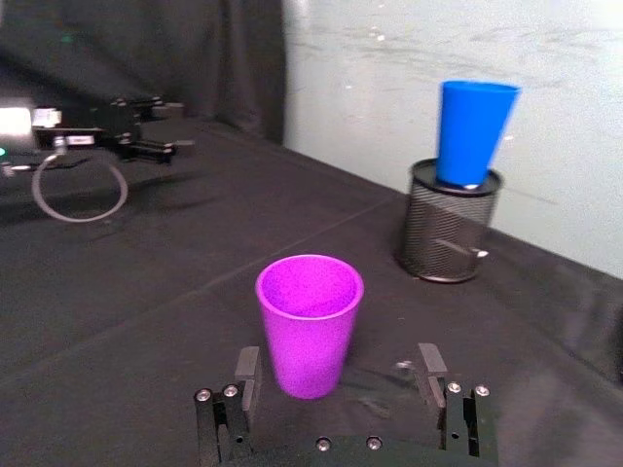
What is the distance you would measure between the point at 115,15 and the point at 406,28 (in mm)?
548

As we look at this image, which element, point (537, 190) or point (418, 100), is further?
point (418, 100)

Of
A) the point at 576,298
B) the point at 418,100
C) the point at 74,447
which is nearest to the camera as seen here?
the point at 74,447

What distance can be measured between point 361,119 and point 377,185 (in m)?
0.393

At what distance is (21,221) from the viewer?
448 mm

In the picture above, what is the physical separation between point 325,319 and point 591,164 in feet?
1.952

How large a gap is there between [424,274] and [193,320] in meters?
0.219

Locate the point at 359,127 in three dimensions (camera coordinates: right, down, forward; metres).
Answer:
(0.119, -0.258, 0.931)

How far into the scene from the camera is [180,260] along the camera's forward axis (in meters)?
0.392

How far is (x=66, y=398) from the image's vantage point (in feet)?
0.820

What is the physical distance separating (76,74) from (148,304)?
591mm

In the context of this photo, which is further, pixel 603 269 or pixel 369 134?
pixel 369 134

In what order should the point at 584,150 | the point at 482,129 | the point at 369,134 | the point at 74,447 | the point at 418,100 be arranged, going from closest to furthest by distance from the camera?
the point at 74,447, the point at 482,129, the point at 584,150, the point at 418,100, the point at 369,134

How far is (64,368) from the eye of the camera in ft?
0.888

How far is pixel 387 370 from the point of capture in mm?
281

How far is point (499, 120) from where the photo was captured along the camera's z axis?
305 mm

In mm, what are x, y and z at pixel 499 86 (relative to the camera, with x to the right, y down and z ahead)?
(168, -131, 337)

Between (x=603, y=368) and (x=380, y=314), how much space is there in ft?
0.557

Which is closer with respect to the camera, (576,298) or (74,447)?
(74,447)

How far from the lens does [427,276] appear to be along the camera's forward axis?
37.4 centimetres

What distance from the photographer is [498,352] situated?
29.9 cm

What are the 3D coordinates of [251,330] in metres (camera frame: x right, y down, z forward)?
(-0.048, 0.078, 0.311)

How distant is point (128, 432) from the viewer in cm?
23.2
